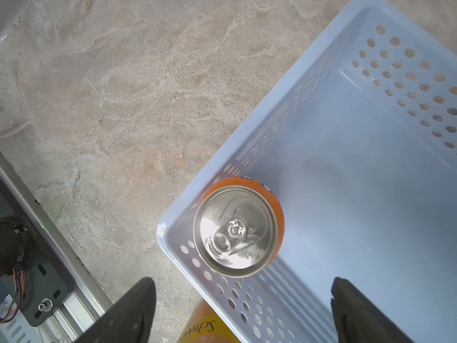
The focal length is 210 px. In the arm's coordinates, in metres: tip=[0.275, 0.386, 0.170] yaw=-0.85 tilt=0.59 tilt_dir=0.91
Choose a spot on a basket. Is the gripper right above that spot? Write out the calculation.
Basket: pixel (388, 181)
Spot straight below the gripper: (251, 261)
Offset right in the picture ≈ 0.142 m
Offset up in the picture ≈ 0.055 m
Picture right, in the arm's axes = (cos(yaw), sin(yaw)) = (cos(-0.85), sin(-0.85)) = (0.660, -0.751)
Picture up, in the arm's axes = (-sin(yaw), cos(yaw)) = (0.751, 0.660)
Move = offset right × picture right + offset up × picture up = 0.142 × (0.660, -0.751) + 0.055 × (0.751, 0.660) = (0.135, -0.070) m
Target = tip + move = (0.275, 0.386) + (0.135, -0.070) = (0.410, 0.316) m
Length of the move = √(0.135² + (-0.070)²) = 0.152 m
Lined up (within 0.02 m)? 0.152 ≥ 0.02, so no
